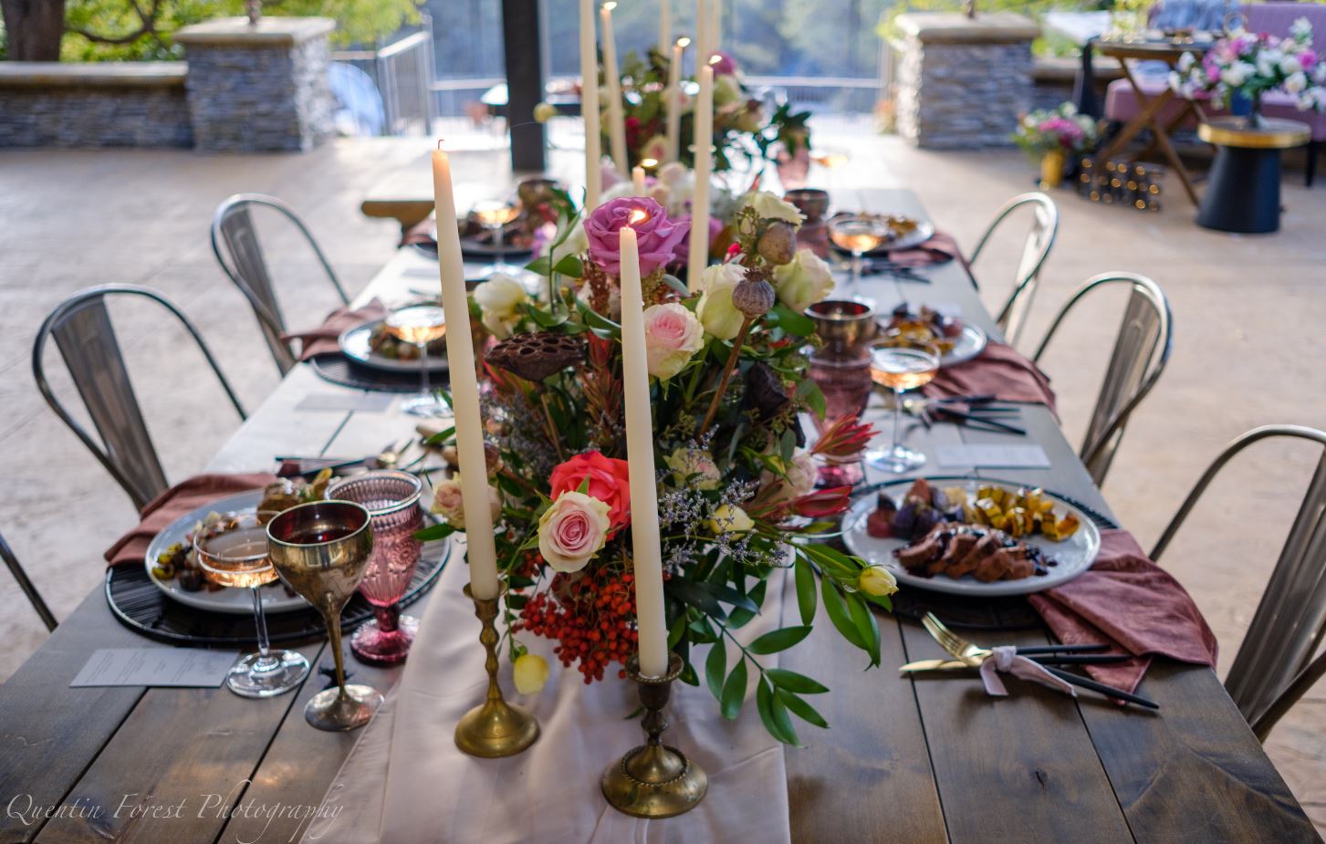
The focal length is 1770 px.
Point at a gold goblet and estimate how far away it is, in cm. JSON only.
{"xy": [328, 586], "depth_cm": 146.5}
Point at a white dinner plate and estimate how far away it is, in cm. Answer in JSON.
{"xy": [966, 585], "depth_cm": 173.3}
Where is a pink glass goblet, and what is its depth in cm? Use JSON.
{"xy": [386, 559], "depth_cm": 160.5}
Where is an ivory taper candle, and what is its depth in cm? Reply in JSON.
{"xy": [642, 465], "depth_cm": 125.7}
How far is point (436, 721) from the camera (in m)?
1.527
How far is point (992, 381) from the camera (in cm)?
237.1
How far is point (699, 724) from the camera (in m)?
1.533
